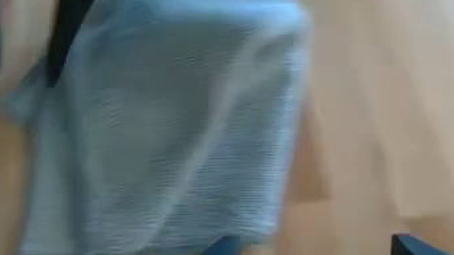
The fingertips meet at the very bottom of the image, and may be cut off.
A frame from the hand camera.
The sideways correction needed to align the end effector with the grey cloth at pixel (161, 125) is 3.0 inches to the left.
Measured from the camera, the grey cloth is 9.8 inches away.
